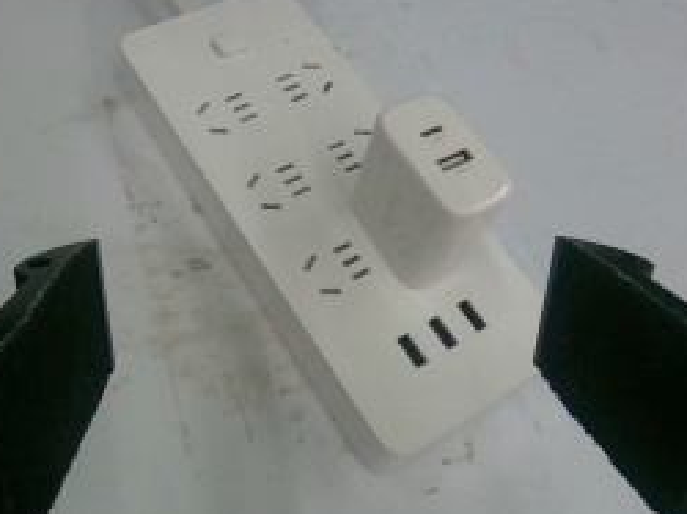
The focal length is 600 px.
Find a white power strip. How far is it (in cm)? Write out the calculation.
Pixel: (399, 303)
Edge pixels: (239, 266), (461, 123)
Apparent size = √((461 - 239)² + (266 - 123)²) = 264 px
Actual size ≈ 9.6 cm
Distance = focal length × actual size / apparent size = 600 × 9.6 / 264 = 21.8 cm
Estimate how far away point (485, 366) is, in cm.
20.9
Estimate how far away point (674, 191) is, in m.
0.29
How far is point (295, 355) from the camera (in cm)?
23.4
